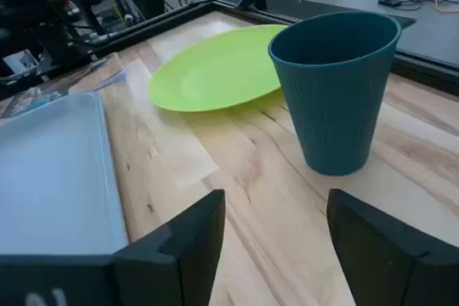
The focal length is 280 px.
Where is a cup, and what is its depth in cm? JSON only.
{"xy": [331, 52], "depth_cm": 21.3}
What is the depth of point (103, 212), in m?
0.258
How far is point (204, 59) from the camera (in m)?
0.471
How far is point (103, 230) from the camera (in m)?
0.243
